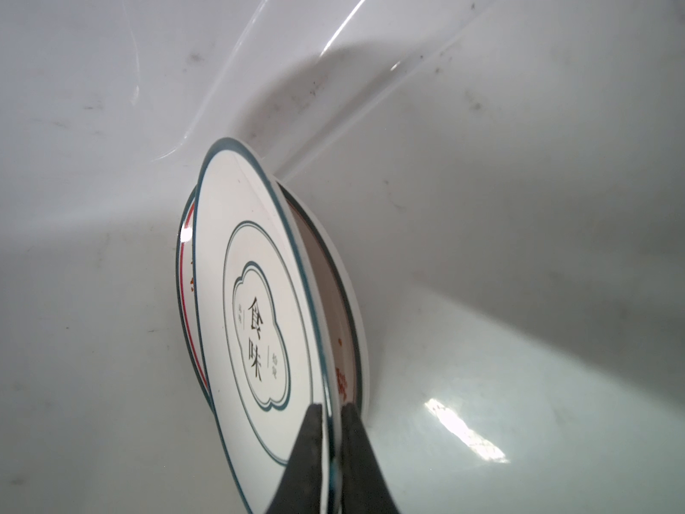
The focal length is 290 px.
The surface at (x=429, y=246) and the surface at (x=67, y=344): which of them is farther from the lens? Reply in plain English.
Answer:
The surface at (x=67, y=344) is more distant.
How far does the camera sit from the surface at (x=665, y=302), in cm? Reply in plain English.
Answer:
The camera is 8.0cm from the surface at (x=665, y=302).
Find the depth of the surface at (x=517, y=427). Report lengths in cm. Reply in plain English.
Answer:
Estimated at 10.8cm.
